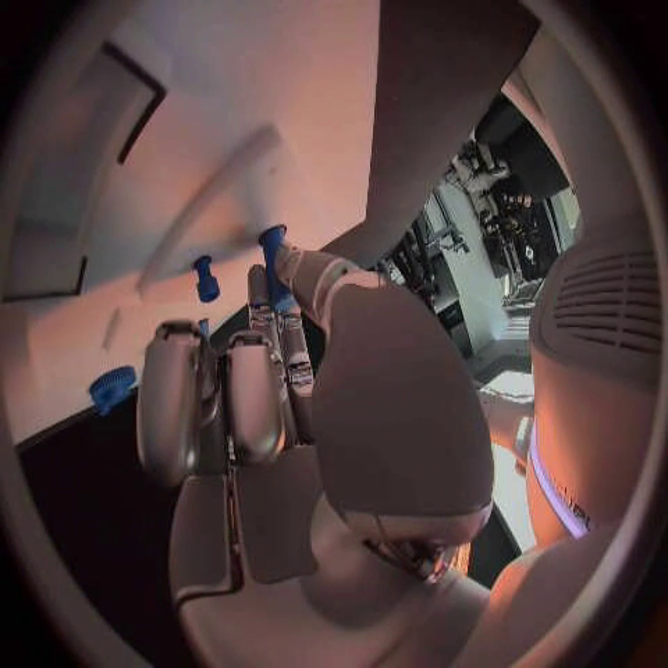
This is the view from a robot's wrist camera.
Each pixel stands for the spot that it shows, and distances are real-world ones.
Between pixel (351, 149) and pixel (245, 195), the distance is 67 millimetres.
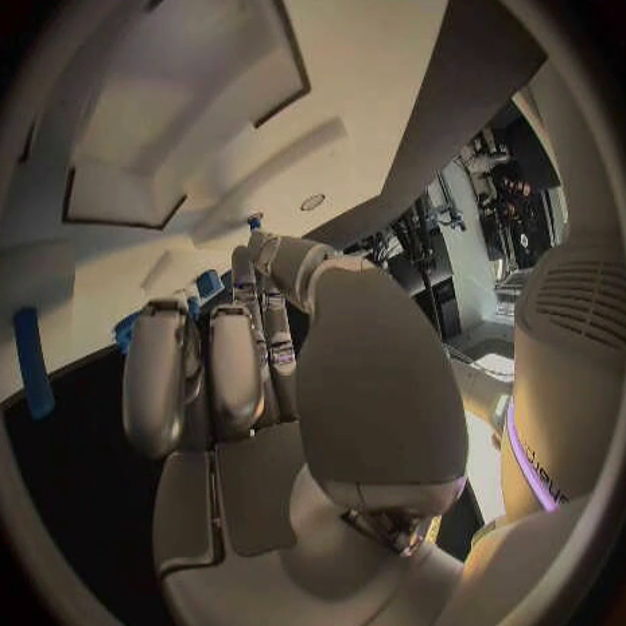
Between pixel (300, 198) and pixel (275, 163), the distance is 48 millimetres.
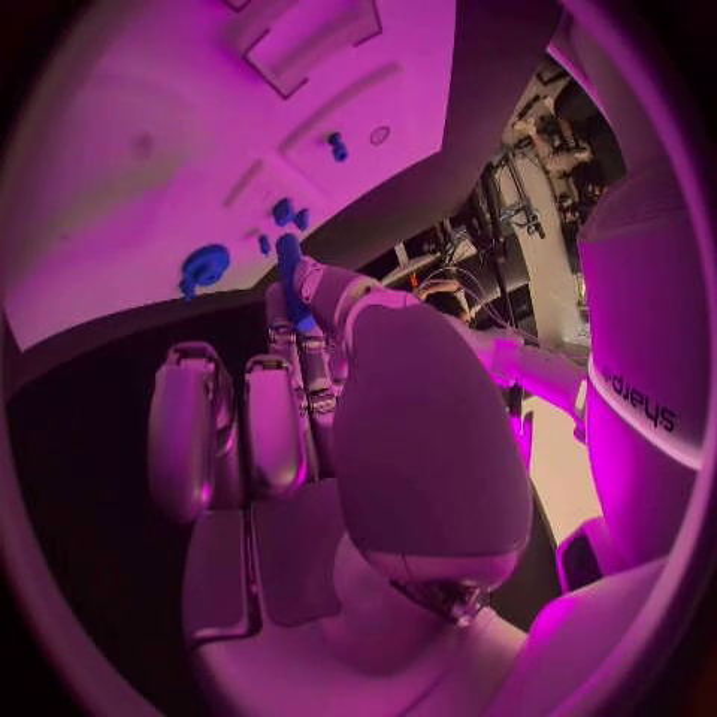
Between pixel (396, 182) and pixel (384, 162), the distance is 77 millimetres.
